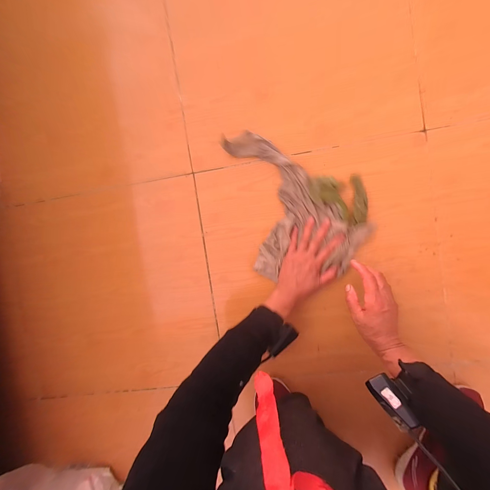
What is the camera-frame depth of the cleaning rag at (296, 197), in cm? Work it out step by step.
Edge pixels: (223, 137), (341, 274)
Physical size across the line of sight ≈ 38.7 cm
Size in the image = √((341 − 223)² + (274 − 137)²) = 181 px
Focal length ≈ 220 px
Depth = focal length × physical size ÷ size in the image = 220 × 38.7 ÷ 181 = 47.0 cm
